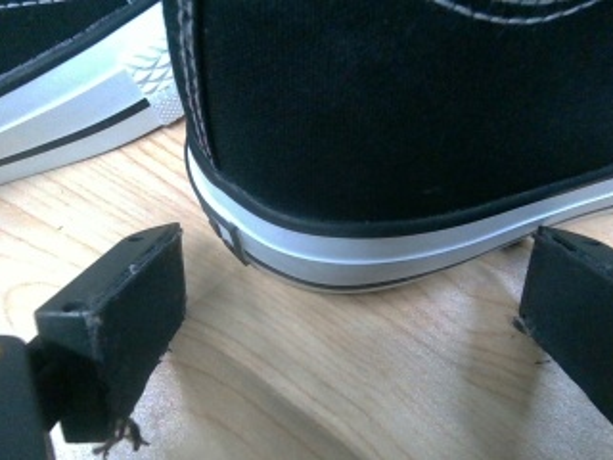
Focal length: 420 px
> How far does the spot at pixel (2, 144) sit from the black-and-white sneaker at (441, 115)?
10.5 centimetres.
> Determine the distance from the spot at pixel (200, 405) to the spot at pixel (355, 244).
5.1 centimetres.
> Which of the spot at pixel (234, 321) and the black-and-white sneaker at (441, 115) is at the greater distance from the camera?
The spot at pixel (234, 321).
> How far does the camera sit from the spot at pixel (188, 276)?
10.7 centimetres.
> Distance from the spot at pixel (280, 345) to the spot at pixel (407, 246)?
4.0 centimetres.
